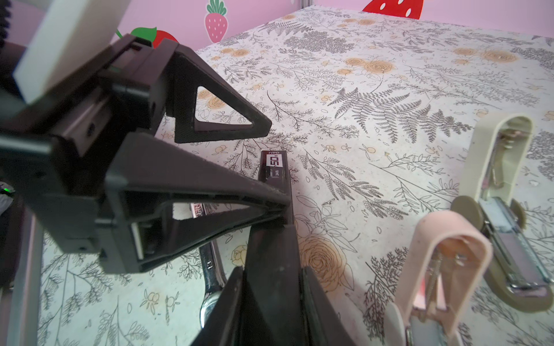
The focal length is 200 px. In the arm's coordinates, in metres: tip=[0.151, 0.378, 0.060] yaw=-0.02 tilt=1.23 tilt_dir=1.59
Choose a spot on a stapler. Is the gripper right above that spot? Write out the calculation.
Stapler: pixel (449, 256)
Spot straight below the gripper: (271, 278)
Error right in the picture ≈ 0.081 m
Error up in the picture ≈ 0.003 m
Picture right, in the arm's axes = (cos(yaw), sin(yaw)) = (cos(-0.02), sin(-0.02)) = (1.000, -0.020)
Picture up, in the arm's axes = (-sin(yaw), cos(yaw)) = (0.020, 1.000)
Move = error right × picture right + error up × picture up = 0.081 × (1.000, -0.020) + 0.003 × (0.020, 1.000) = (0.081, 0.001) m
Goal = tip + move = (0.151, 0.378) + (0.081, 0.001) = (0.232, 0.379) m
Distance to move = √(0.081² + 0.001²) = 0.081 m
Lined up (within 0.02 m)? 0.081 ≥ 0.02, so no
